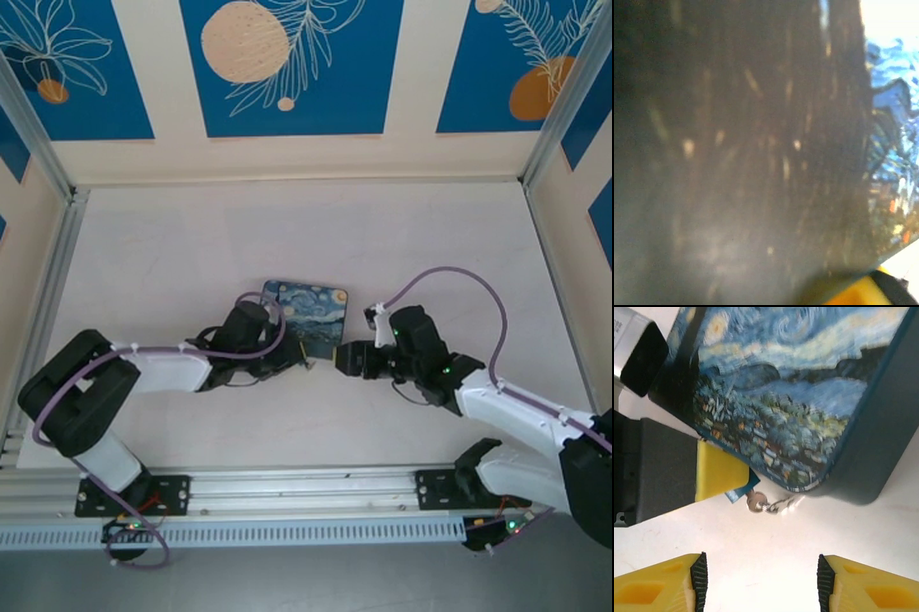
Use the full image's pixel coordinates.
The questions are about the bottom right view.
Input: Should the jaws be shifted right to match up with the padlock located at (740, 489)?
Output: no
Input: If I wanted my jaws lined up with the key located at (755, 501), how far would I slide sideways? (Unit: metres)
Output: left 0.005 meters
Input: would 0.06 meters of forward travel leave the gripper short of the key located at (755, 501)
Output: yes
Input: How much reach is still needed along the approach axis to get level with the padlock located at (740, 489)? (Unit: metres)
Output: 0.084 meters
